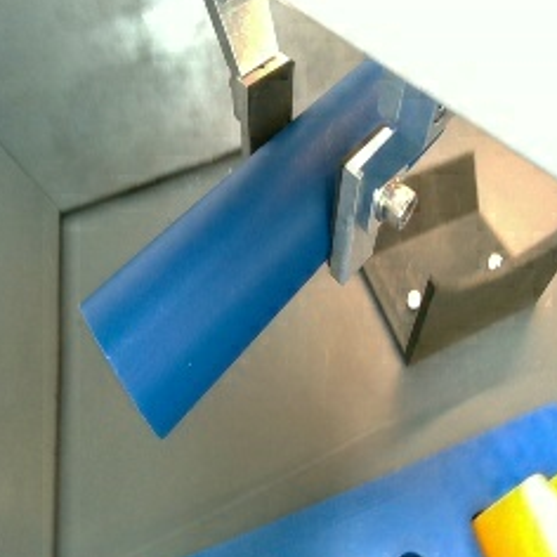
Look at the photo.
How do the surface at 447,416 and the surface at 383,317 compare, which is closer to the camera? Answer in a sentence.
The surface at 447,416 is closest.
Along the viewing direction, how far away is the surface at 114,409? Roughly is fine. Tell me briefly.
Depth: 269 millimetres.
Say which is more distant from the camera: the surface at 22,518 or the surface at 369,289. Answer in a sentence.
The surface at 369,289 is more distant.
